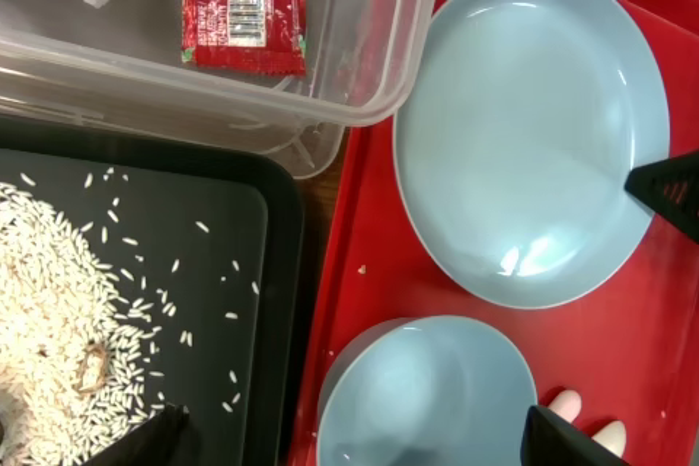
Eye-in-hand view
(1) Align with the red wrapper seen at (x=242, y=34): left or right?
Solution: Left, that's it.
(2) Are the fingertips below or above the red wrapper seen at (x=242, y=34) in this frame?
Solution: The fingertips appear below the red wrapper seen at (x=242, y=34) in the frame.
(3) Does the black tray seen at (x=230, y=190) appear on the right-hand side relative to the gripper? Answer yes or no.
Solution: no
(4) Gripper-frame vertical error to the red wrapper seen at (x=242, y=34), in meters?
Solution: Move 0.072 meters up.
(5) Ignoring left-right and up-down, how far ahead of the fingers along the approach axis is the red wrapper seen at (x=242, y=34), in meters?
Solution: Estimated 0.166 meters.
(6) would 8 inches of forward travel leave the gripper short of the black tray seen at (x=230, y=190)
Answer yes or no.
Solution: no
